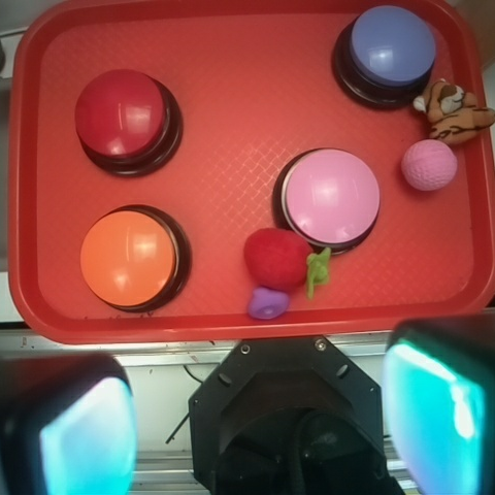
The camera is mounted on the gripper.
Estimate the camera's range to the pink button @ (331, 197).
25.2 cm
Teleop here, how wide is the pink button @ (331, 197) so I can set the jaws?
7.6 cm
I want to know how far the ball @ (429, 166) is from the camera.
26.3 cm
